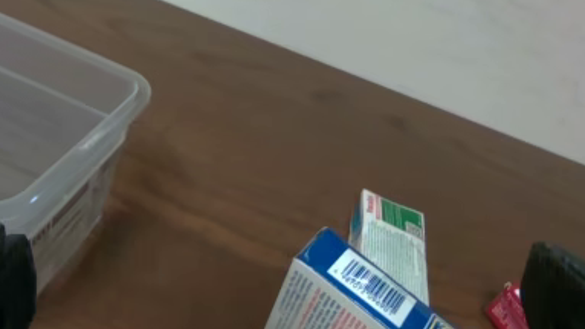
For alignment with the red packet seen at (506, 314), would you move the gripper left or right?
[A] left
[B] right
B
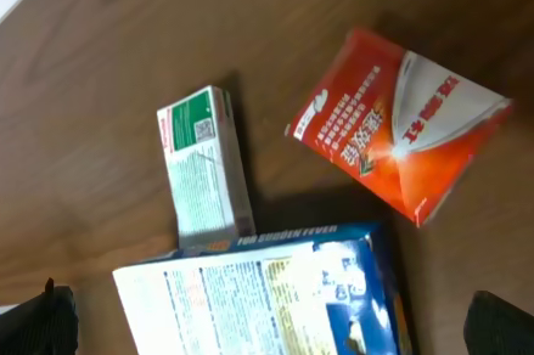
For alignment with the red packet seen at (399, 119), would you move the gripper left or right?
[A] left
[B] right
B
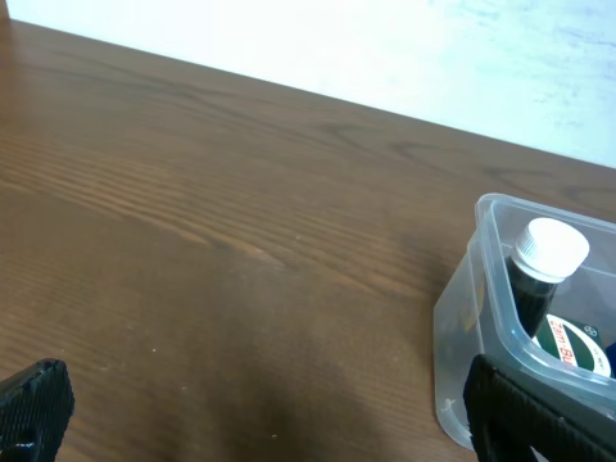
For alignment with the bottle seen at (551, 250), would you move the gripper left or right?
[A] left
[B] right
B
